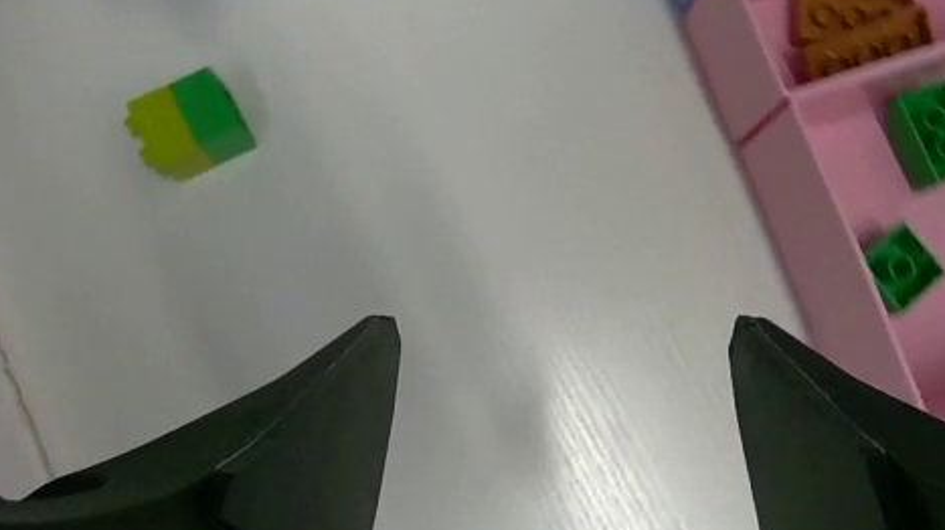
Question: If the picture were reflected across its vertical centre line, is the green-yellow lego at x=189, y=124 then to the right or left of the green brick at x=903, y=266?
Answer: right

Question: If the aim is to nudge the green brick at x=903, y=266 so it ends up nearer the green-yellow lego at x=189, y=124, should the gripper contact the green brick at x=903, y=266 on its right or left side from the camera's perspective?
Answer: right

